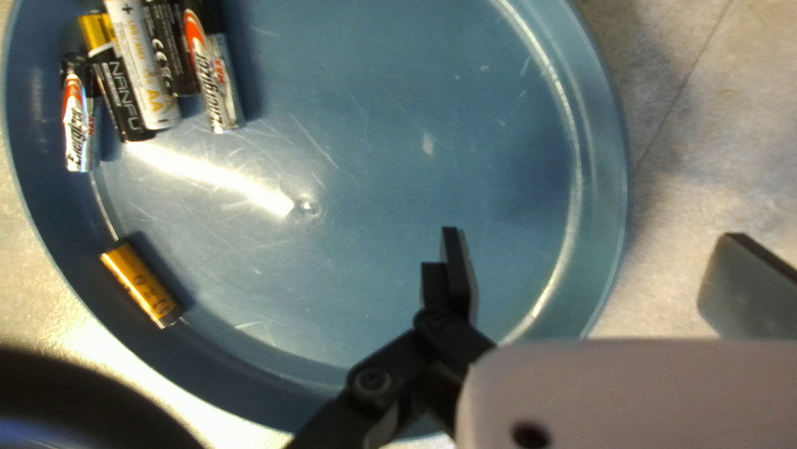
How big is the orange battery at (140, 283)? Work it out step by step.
Actual size: about 4.8 cm
Opposite edges: (114, 249), (172, 324)
Size in the image = sqrt((172 - 114)^2 + (324 - 249)^2) = 95 px
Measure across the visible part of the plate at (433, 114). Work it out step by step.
Actual size: about 26.9 cm
Opposite edges: (30, 215), (625, 215)
Size in the image = 625 - 30 = 595 px
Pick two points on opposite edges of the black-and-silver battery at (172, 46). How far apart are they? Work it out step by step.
Actual size: about 1.3 cm
Opposite edges: (153, 51), (185, 43)
Size in the image = sqrt((185 - 153)^2 + (51 - 43)^2) = 33 px
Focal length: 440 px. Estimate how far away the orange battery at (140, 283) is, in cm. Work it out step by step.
Depth = focal length * actual size / size in the image = 440 * 4.8 / 95 = 22.2 cm
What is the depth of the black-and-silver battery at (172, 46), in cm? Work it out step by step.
Depth = focal length * actual size / size in the image = 440 * 1.3 / 33 = 17.3 cm
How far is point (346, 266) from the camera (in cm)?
20.9
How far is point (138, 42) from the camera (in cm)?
17.2
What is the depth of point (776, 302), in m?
0.12
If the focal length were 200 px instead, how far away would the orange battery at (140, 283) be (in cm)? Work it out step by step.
Depth = focal length * actual size / size in the image = 200 * 4.8 / 95 = 10.1 cm
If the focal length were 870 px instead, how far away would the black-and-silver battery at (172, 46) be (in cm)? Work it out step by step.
Depth = focal length * actual size / size in the image = 870 * 1.3 / 33 = 34.3 cm
